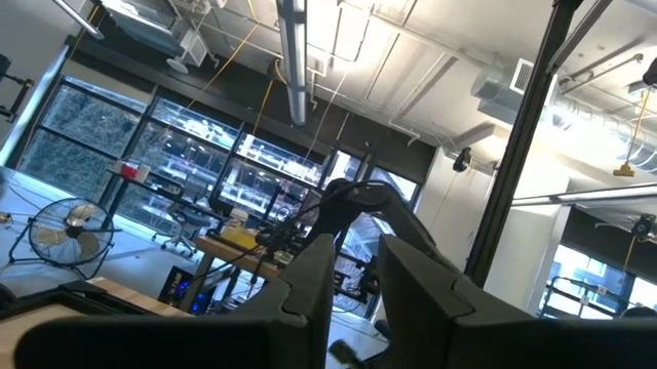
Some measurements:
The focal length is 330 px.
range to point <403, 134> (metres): 4.83
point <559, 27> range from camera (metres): 0.73
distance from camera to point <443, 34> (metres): 2.84
